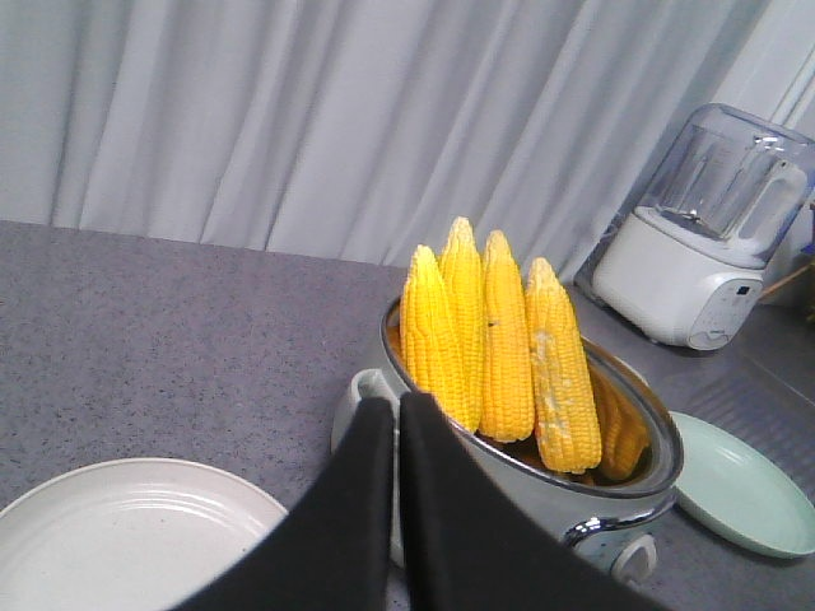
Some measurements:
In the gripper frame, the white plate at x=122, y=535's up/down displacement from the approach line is 0.213 m down.
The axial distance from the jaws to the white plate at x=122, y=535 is 0.202 m.
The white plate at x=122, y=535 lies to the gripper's left.
